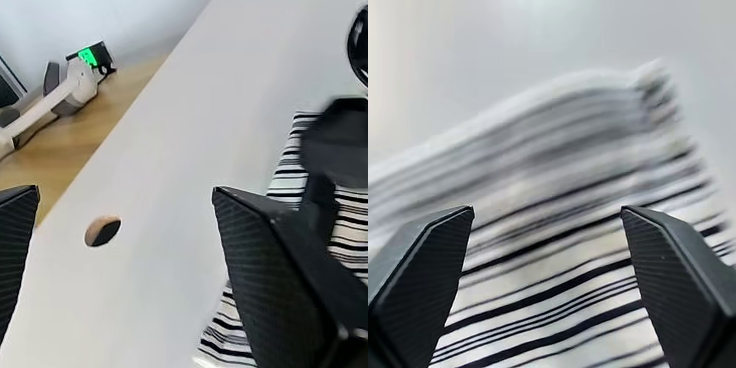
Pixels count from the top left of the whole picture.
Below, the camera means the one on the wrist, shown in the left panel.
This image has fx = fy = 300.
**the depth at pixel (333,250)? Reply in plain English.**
The estimated depth of pixel (333,250) from the camera is 0.233 m.

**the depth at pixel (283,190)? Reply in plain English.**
The estimated depth of pixel (283,190) from the camera is 0.287 m.

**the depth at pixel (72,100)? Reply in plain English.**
The estimated depth of pixel (72,100) from the camera is 0.669 m.

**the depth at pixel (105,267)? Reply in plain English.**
The estimated depth of pixel (105,267) from the camera is 0.305 m.

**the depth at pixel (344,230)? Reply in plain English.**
The estimated depth of pixel (344,230) from the camera is 0.241 m.

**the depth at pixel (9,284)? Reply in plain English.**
The estimated depth of pixel (9,284) from the camera is 0.074 m.

